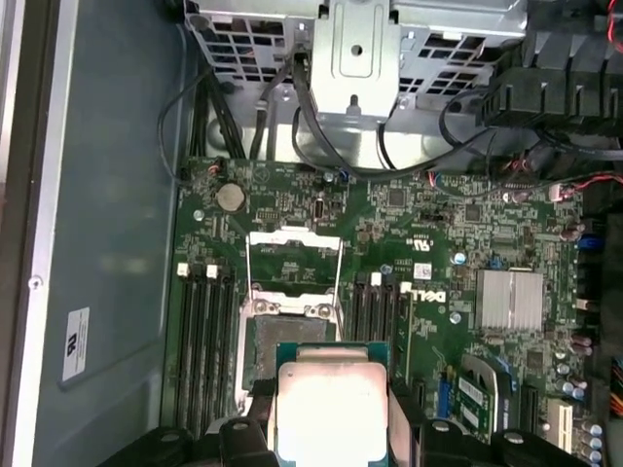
Q: If a horizontal line swept up the image from its bottom edge, which would it touch first, the chip at pixel x=396, y=198 or the silver heatsink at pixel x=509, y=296?
A: the silver heatsink
Q: If your gaze crosses the photo side to side and lands on the silver heatsink later than the chip at pixel x=396, y=198, which edge is it heading toward, left or right?
A: right
Q: In a photo editor, should I drag the chip at pixel x=396, y=198 right or left to bring it horizontally closer to the silver heatsink?
A: right
